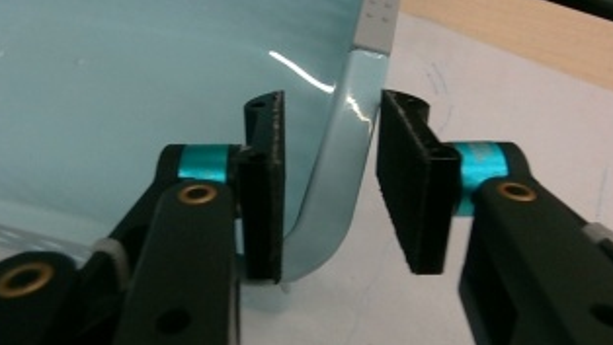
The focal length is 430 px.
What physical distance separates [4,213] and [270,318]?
0.098 metres

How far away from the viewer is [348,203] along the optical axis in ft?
0.374

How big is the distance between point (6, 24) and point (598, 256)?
27.9 cm

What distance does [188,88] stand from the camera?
7.97 inches

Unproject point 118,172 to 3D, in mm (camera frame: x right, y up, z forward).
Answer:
(-81, 0, 180)

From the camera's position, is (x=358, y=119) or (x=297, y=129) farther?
(x=297, y=129)

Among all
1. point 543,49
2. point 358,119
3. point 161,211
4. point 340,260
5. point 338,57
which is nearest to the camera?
point 161,211

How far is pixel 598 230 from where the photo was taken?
7.2 cm

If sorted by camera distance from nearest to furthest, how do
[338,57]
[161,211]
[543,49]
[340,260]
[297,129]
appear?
[161,211] → [340,260] → [297,129] → [338,57] → [543,49]

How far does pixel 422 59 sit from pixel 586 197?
9.8 cm

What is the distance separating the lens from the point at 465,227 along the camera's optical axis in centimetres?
17.4

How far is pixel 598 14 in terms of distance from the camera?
2.095ft

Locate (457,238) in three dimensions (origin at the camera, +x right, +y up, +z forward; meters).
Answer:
(0.060, -0.026, 0.172)

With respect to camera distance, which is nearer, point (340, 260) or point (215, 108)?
point (340, 260)

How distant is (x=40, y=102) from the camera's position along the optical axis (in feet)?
0.652

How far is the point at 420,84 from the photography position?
211 millimetres

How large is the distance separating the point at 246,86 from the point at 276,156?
128mm

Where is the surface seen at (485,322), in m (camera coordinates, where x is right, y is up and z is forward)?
(0.030, -0.026, 0.074)

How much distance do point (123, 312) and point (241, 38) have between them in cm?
18.9

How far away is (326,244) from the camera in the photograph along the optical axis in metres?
0.117

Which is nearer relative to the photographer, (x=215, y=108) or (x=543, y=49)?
(x=215, y=108)

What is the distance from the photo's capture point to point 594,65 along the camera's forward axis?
23.5cm

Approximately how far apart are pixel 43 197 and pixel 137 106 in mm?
56
